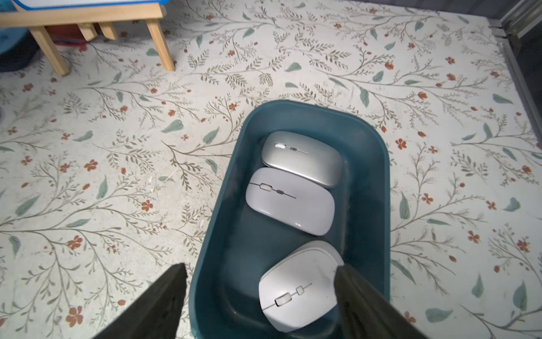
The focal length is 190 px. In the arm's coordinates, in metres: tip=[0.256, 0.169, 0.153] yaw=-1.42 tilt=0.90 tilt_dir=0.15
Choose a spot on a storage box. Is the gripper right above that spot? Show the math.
Storage box: pixel (377, 182)
Where the gripper would land: (263, 266)
Error right in the image ≈ 0.124 m
Error up in the image ≈ 0.080 m
Image right, in the arm's axes = (cos(yaw), sin(yaw)) = (cos(-1.42), sin(-1.42)) = (0.150, -0.989)
Image up, in the arm's axes = (-sin(yaw), cos(yaw)) = (0.989, 0.150)
Move = error right × image right + error up × image up = 0.124 × (0.150, -0.989) + 0.080 × (0.989, 0.150) = (0.098, -0.111) m
Target = tip + move = (0.256, 0.169) + (0.098, -0.111) = (0.354, 0.058) m
Length of the move = √(0.098² + (-0.111)²) = 0.148 m
Lined up (within 0.02 m)? 0.148 ≥ 0.02, so no
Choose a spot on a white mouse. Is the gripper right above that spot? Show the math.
White mouse: pixel (296, 290)
Where the gripper would land: (263, 266)
Error right in the image ≈ 0.033 m
Error up in the image ≈ -0.018 m
Image right, in the arm's axes = (cos(yaw), sin(yaw)) = (cos(-1.42), sin(-1.42)) = (0.150, -0.989)
Image up, in the arm's axes = (-sin(yaw), cos(yaw)) = (0.989, 0.150)
Move = error right × image right + error up × image up = 0.033 × (0.150, -0.989) + (-0.018) × (0.989, 0.150) = (-0.013, -0.035) m
Target = tip + move = (0.256, 0.169) + (-0.013, -0.035) = (0.243, 0.134) m
Length of the move = √((-0.013)² + (-0.035)²) = 0.037 m
Lined up (within 0.02 m)? 0.037 ≥ 0.02, so no
